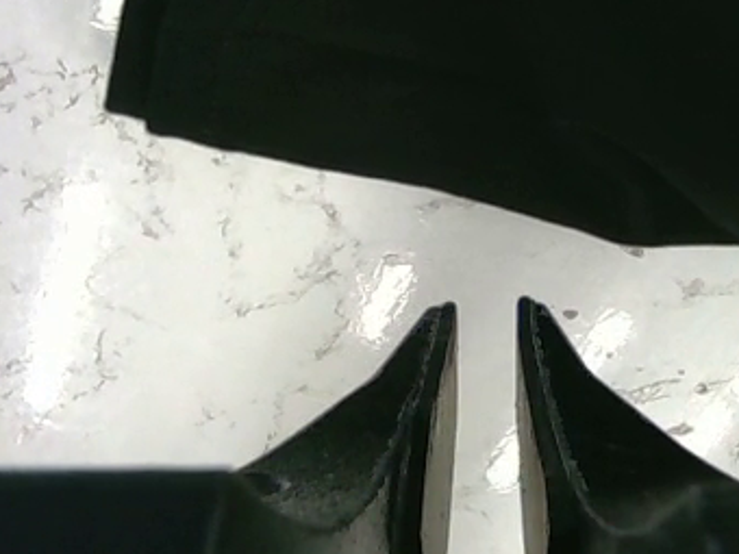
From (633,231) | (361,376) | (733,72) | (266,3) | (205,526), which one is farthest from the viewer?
(361,376)

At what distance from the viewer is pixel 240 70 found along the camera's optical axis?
195mm

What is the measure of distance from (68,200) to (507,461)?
188 millimetres

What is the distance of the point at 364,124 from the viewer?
8.46 inches

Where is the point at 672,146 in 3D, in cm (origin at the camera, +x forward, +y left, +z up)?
(21.5, -8.0, 3.4)

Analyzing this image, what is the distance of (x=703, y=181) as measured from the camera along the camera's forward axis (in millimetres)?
219

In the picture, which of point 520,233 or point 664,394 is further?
point 664,394

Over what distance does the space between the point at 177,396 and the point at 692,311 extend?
17.7 centimetres

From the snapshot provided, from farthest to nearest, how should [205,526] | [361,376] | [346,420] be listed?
[361,376], [346,420], [205,526]

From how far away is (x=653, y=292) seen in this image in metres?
0.272

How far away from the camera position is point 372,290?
270 millimetres

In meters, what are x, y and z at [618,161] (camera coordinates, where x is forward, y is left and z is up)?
(0.219, -0.066, 0.031)

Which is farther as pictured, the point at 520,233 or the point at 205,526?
the point at 520,233

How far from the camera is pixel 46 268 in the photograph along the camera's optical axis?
10.32 inches

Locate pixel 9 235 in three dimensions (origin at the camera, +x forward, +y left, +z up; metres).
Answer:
(0.254, 0.099, 0.012)

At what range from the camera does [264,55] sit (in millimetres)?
195

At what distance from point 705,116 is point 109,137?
158 millimetres

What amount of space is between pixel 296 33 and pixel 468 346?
13.2 centimetres

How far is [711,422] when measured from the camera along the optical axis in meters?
0.323

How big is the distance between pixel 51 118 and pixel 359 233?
0.087 meters

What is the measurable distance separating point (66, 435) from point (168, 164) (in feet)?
0.418

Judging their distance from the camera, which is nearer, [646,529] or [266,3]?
[646,529]

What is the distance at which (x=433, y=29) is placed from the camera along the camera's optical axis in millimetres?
199
